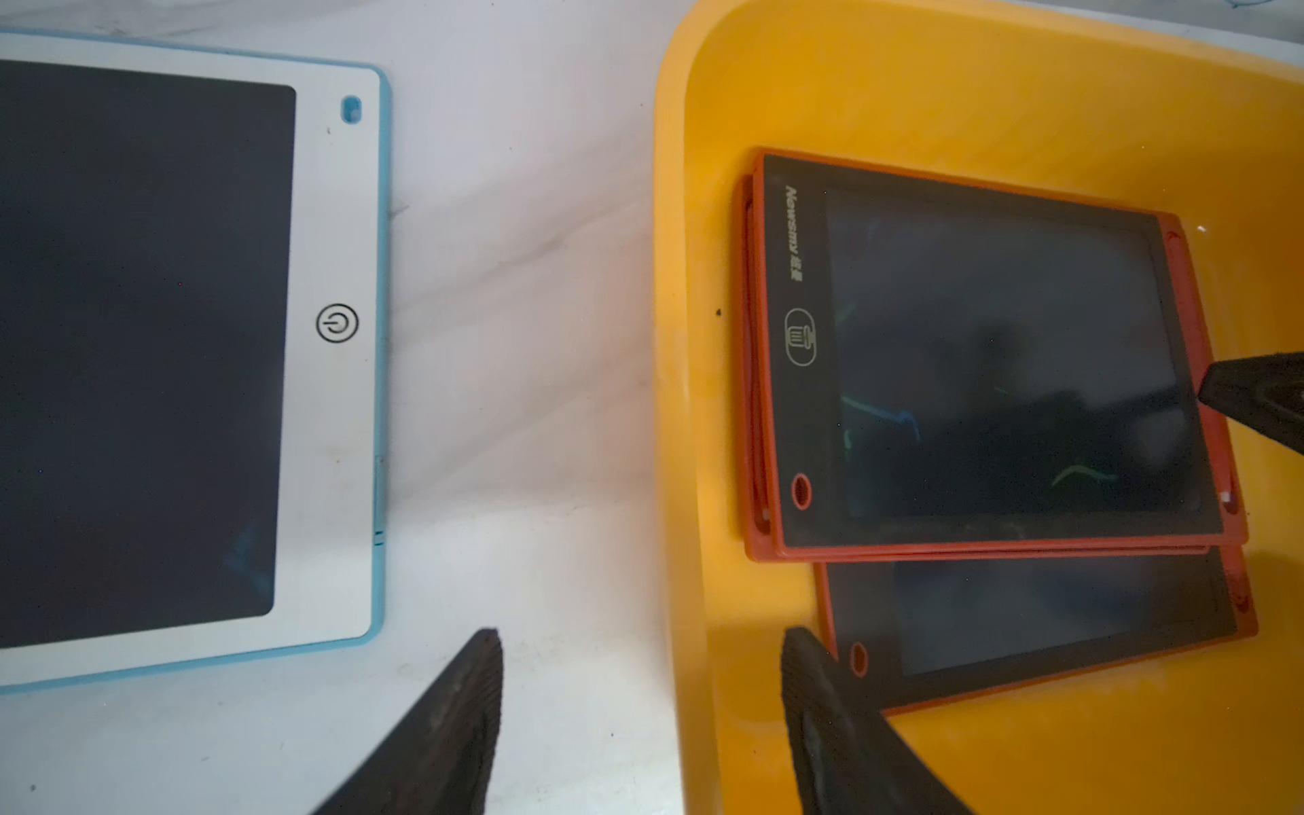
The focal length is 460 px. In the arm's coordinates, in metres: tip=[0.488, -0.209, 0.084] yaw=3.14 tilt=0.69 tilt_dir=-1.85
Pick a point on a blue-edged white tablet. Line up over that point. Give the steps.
Blue-edged white tablet: at (197, 185)
Where the gripper would land: (603, 588)
Gap right in the picture: about -0.137 m
Gap up in the picture: about 0.126 m
Picture right, in the arm's axes = (cos(yaw), sin(yaw)) = (cos(3.14), sin(3.14)) = (-1.000, 0.002)
Picture up, in the arm's axes = (-sin(yaw), cos(yaw)) = (-0.002, -1.000)
Move = gap right * picture right + gap up * picture up = -0.137 * (-1.000, 0.002) + 0.126 * (-0.002, -1.000) = (0.137, -0.126) m
Target = tip + move = (0.488, -0.209) + (0.137, -0.126) = (0.625, -0.335) m
Distance to move = sqrt(0.137^2 + (-0.126)^2) = 0.186 m
Lined up already (within 0.02 m)? 0.186 >= 0.02, so no
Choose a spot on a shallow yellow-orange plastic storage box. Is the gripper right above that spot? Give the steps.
Shallow yellow-orange plastic storage box: at (975, 89)
Where the gripper would land: (603, 588)
Gap right in the picture: about 0.124 m
Gap up in the picture: about 0.163 m
Picture right, in the arm's axes = (cos(yaw), sin(yaw)) = (cos(3.14), sin(3.14)) = (-1.000, 0.002)
Picture up, in the arm's axes = (-sin(yaw), cos(yaw)) = (-0.002, -1.000)
Move = gap right * picture right + gap up * picture up = 0.124 * (-1.000, 0.002) + 0.163 * (-0.002, -1.000) = (-0.124, -0.163) m
Target = tip + move = (0.488, -0.209) + (-0.124, -0.163) = (0.364, -0.372) m
Distance to move = sqrt((-0.124)^2 + (-0.163)^2) = 0.205 m
Lined up (within 0.02 m)? 0.205 >= 0.02, so no
